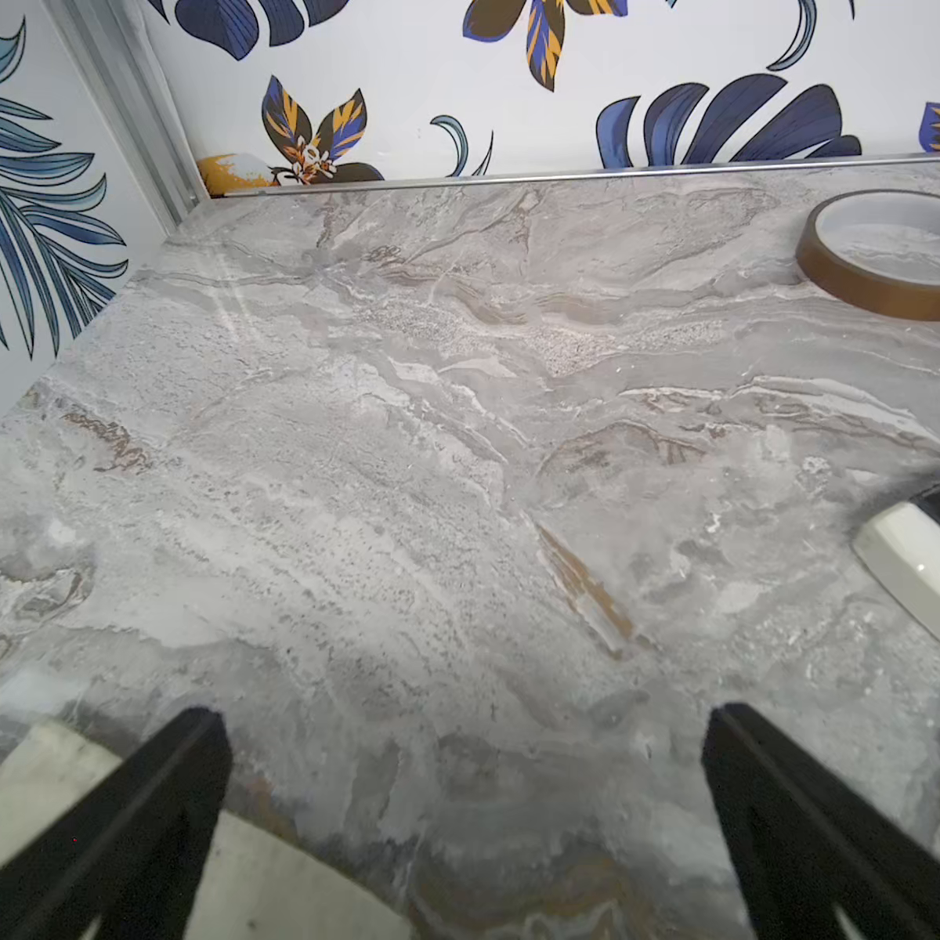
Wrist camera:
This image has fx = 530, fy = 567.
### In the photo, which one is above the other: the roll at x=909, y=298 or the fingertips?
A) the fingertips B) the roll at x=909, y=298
B

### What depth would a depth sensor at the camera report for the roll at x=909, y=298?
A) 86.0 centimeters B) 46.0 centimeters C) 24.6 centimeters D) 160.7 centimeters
C

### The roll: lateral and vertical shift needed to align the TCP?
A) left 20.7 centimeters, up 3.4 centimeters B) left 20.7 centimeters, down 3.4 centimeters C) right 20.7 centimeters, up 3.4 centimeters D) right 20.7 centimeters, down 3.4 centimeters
C

